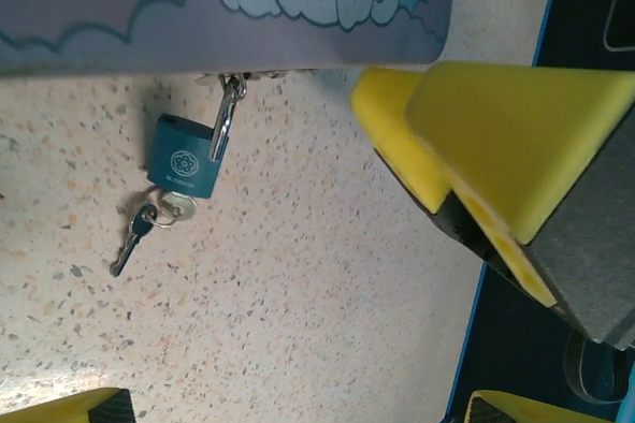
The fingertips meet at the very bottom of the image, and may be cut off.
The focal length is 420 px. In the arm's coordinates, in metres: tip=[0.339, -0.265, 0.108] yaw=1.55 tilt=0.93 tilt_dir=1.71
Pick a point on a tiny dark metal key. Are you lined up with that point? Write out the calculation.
Tiny dark metal key: pixel (130, 245)
Where the gripper would land if lowered vertically: (83, 298)
Error right in the image ≈ 0.020 m
Error up in the image ≈ 0.015 m
Image right, in the arm's axes = (cos(yaw), sin(yaw)) = (cos(1.55), sin(1.55)) = (0.021, 1.000)
Image up, in the arm's axes = (-sin(yaw), cos(yaw)) = (-1.000, 0.021)
Move = error right * image right + error up * image up = 0.020 * (0.021, 1.000) + 0.015 * (-1.000, 0.021) = (-0.015, 0.020) m
Goal = tip + move = (0.339, -0.265) + (-0.015, 0.020) = (0.324, -0.245) m
Length of the move = sqrt((-0.015)^2 + 0.020^2) = 0.025 m
Lined up (within 0.02 m)? 0.025 >= 0.02, so no
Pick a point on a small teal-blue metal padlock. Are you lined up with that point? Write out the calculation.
Small teal-blue metal padlock: pixel (182, 161)
Where the gripper would land if lowered vertically: (83, 298)
Error right in the image ≈ 0.035 m
Error up in the image ≈ 0.046 m
Image right, in the arm's axes = (cos(yaw), sin(yaw)) = (cos(1.55), sin(1.55)) = (0.021, 1.000)
Image up, in the arm's axes = (-sin(yaw), cos(yaw)) = (-1.000, 0.021)
Move = error right * image right + error up * image up = 0.035 * (0.021, 1.000) + 0.046 * (-1.000, 0.021) = (-0.045, 0.036) m
Goal = tip + move = (0.339, -0.265) + (-0.045, 0.036) = (0.294, -0.229) m
Length of the move = sqrt((-0.045)^2 + 0.036^2) = 0.058 m
Lined up (within 0.02 m)? 0.058 >= 0.02, so no
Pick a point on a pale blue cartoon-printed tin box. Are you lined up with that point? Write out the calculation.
Pale blue cartoon-printed tin box: pixel (196, 27)
Where the gripper would land if lowered vertically: (83, 298)
Error right in the image ≈ -0.004 m
Error up in the image ≈ 0.078 m
Image right, in the arm's axes = (cos(yaw), sin(yaw)) = (cos(1.55), sin(1.55)) = (0.021, 1.000)
Image up, in the arm's axes = (-sin(yaw), cos(yaw)) = (-1.000, 0.021)
Move = error right * image right + error up * image up = -0.004 * (0.021, 1.000) + 0.078 * (-1.000, 0.021) = (-0.078, -0.002) m
Goal = tip + move = (0.339, -0.265) + (-0.078, -0.002) = (0.261, -0.267) m
Length of the move = sqrt((-0.078)^2 + (-0.002)^2) = 0.078 m
Lined up (within 0.02 m)? 0.078 >= 0.02, so no
